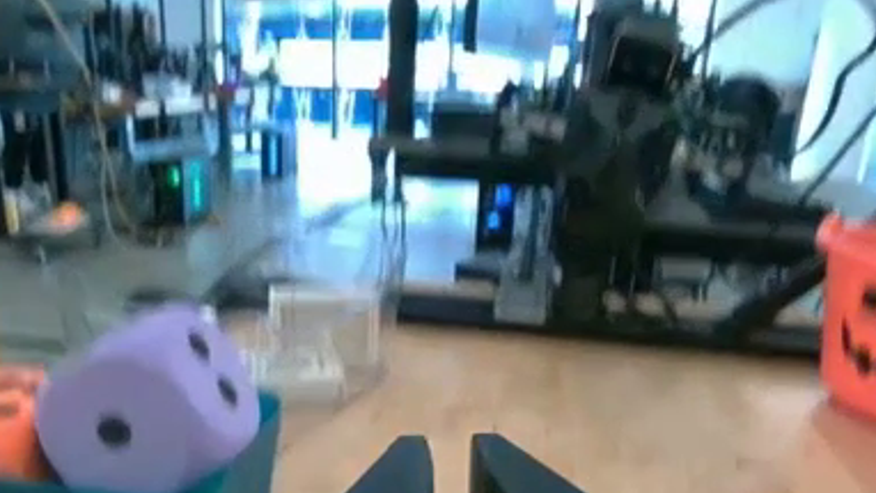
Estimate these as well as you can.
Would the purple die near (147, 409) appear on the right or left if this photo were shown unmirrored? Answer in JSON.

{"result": "left"}

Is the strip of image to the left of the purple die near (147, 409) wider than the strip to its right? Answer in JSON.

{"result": "no"}

